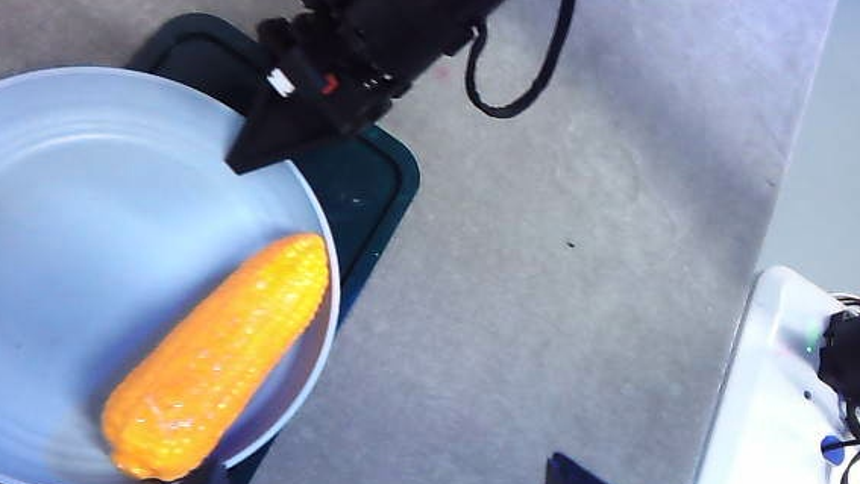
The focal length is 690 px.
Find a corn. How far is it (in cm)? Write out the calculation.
Position in the image: (219, 357)
Endpoints: (117, 466), (327, 255)
Size in the image = √((327 − 117)² + (466 − 255)²) = 298 px
True size ≈ 13.1 cm
Distance = focal length × true size ÷ size in the image = 690 × 13.1 ÷ 298 = 30.3 cm
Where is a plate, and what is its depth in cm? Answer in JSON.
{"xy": [29, 232], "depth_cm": 32.5}
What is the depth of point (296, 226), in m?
0.35
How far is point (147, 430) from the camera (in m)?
0.28
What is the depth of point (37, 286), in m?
0.32
